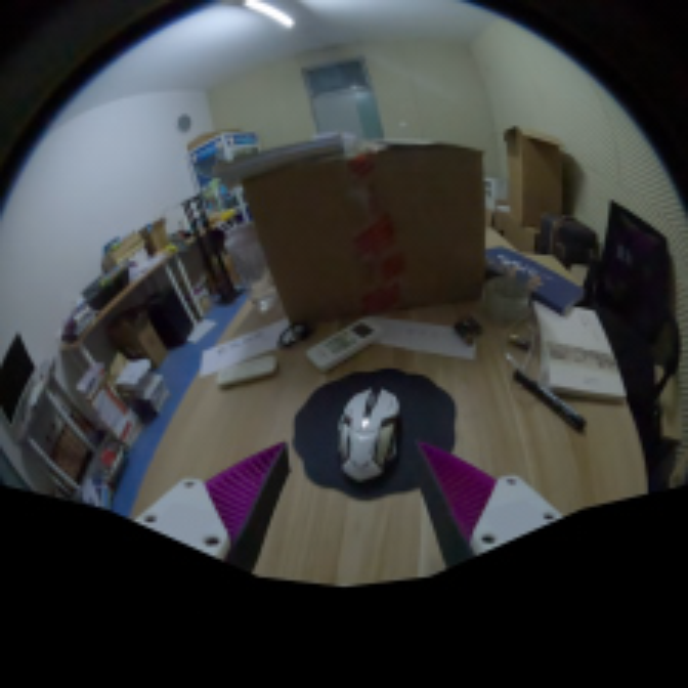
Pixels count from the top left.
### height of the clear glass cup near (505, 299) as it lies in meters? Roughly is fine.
0.05 m.

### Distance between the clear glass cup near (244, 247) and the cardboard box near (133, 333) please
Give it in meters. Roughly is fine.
1.69 m.

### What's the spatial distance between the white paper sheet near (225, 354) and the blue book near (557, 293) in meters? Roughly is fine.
0.73 m.

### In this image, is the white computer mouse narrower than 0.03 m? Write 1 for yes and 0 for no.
0

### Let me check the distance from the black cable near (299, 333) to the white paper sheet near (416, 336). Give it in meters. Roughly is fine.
0.22 m.

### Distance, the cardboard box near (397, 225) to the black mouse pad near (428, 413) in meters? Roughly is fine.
0.30 m.

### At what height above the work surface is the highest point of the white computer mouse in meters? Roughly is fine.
0.04 m.

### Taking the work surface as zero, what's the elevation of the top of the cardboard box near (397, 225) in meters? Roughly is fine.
0.30 m.

